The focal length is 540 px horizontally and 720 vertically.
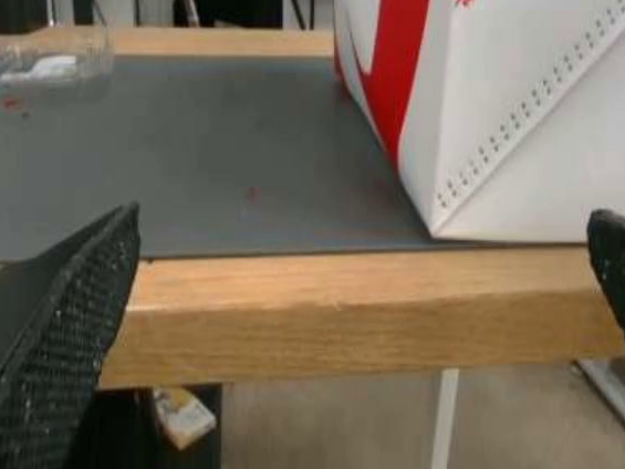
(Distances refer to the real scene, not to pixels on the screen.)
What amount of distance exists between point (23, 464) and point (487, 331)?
0.140m

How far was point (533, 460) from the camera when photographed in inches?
53.47

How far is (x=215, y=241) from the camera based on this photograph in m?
0.203

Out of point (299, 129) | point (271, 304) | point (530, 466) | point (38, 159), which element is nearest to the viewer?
point (271, 304)

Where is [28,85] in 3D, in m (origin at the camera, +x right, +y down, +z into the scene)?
(-0.217, -0.085, 0.405)

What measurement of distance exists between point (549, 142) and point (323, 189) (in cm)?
9.9

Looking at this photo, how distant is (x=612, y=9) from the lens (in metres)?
0.183

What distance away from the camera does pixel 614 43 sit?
7.31 inches

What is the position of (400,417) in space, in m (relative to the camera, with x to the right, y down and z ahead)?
(0.233, 0.358, 1.420)

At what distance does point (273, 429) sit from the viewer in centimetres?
135.5

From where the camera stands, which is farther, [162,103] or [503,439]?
[503,439]

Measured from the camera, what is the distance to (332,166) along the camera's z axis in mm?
277

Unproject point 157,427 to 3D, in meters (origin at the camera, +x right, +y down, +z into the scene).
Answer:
(-0.352, 0.329, 1.244)

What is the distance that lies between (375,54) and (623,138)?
112 millimetres

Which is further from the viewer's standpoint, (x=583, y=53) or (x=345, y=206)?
(x=345, y=206)

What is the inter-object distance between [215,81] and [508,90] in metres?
0.321

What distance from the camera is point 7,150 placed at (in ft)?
0.963

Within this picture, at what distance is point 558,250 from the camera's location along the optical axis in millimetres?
201

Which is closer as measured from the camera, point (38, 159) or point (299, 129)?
point (38, 159)

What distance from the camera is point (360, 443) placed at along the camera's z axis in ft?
4.385

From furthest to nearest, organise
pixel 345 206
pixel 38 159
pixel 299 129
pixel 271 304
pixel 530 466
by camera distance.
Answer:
pixel 530 466 > pixel 299 129 > pixel 38 159 > pixel 345 206 > pixel 271 304

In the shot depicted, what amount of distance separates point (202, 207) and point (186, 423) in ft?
3.559

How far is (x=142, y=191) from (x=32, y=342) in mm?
172
